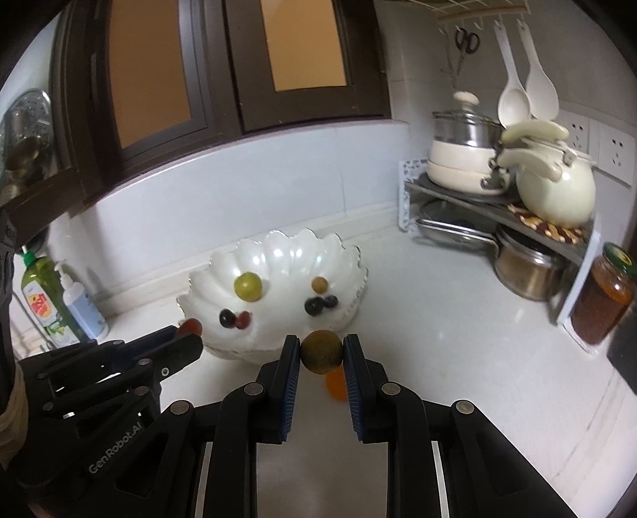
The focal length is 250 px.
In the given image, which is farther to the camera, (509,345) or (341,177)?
(341,177)

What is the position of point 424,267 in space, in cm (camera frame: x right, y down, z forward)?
(19.7, 1.3, 43.2)

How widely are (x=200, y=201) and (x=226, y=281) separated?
0.533 feet

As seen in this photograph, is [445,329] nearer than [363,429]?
No

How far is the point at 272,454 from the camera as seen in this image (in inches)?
7.63

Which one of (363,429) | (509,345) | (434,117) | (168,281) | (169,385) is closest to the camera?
(363,429)

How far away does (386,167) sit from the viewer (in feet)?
1.723

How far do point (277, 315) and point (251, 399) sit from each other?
0.305 metres

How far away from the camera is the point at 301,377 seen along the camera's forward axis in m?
0.278

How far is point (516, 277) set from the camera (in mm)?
318

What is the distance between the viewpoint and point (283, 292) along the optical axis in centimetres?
41.4

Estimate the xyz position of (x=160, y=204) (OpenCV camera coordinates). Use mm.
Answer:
(-301, -109, 397)

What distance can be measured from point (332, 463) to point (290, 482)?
4.6 centimetres

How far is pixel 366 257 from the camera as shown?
48.6cm

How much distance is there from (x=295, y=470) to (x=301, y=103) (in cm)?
61.1

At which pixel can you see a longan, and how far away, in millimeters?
[322, 351], 110 millimeters

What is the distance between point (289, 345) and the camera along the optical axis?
10.7cm

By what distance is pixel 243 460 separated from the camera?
0.045 metres
